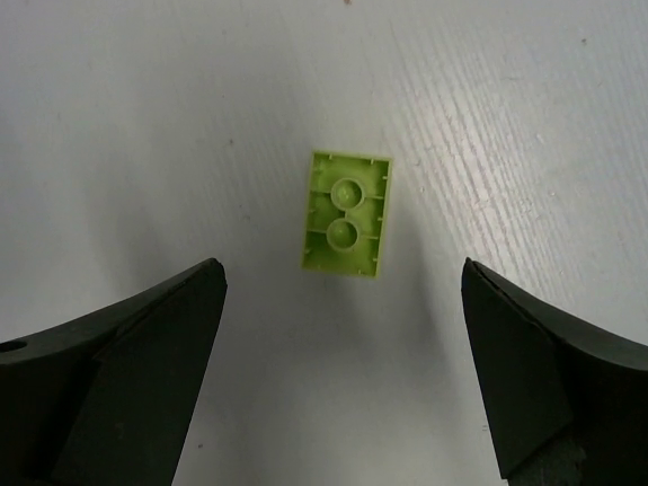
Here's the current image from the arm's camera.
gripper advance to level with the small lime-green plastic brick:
1.6 inches
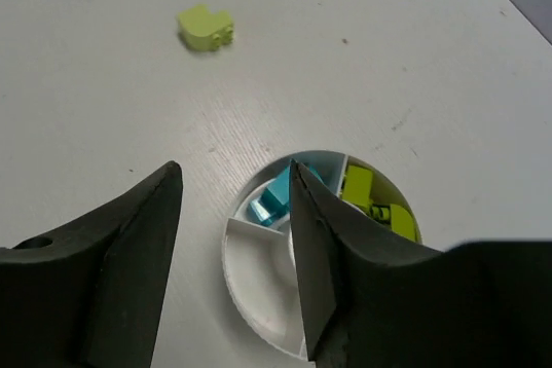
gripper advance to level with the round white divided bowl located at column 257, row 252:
2.2 inches
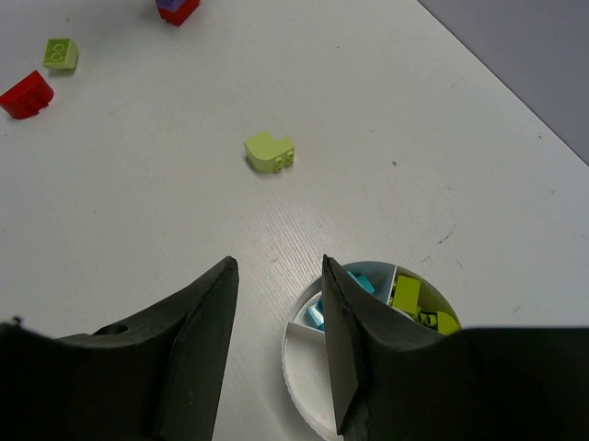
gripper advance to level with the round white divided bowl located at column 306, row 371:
1.1 inches
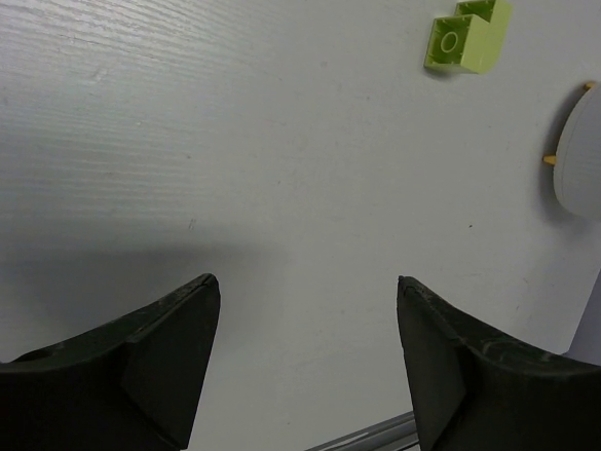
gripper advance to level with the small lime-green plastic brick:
7.1 inches
